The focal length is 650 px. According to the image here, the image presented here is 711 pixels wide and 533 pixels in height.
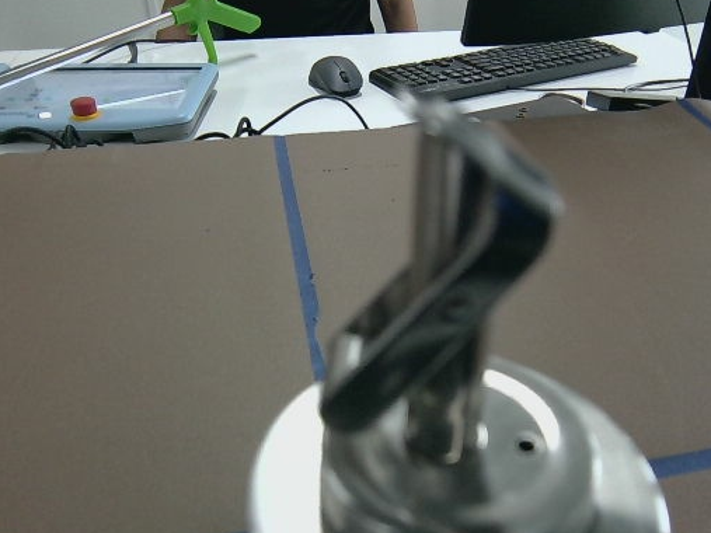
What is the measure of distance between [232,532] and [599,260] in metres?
0.288

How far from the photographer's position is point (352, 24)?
60.46 inches

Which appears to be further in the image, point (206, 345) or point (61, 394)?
point (206, 345)

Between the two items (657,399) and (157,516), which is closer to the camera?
(157,516)

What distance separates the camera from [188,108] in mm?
838

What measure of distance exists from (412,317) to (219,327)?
0.238m

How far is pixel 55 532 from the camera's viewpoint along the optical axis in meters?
0.259

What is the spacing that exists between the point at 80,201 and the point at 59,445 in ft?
0.789

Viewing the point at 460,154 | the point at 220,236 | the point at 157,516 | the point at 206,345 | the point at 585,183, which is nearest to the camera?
the point at 460,154

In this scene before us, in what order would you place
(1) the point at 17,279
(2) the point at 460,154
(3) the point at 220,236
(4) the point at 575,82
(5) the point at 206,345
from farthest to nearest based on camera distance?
(4) the point at 575,82 > (3) the point at 220,236 > (1) the point at 17,279 > (5) the point at 206,345 > (2) the point at 460,154

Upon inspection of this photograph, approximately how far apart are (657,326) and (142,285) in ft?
1.000

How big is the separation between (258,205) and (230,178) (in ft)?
0.165

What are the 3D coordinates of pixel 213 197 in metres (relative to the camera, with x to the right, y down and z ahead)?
(-0.106, -0.052, 0.494)

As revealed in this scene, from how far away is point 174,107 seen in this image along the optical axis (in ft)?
2.746

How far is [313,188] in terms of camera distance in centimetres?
50.5

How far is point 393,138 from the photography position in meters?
0.584

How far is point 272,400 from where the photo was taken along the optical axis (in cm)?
31.9

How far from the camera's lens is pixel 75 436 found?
301 mm

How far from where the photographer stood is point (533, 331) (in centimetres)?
36.0

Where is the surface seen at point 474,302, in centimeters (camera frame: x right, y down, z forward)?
(2.6, 0.8, 14.0)

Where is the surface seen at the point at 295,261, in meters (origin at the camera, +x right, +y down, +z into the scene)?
(-0.039, -0.003, 0.421)

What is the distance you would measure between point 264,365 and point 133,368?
0.067 metres
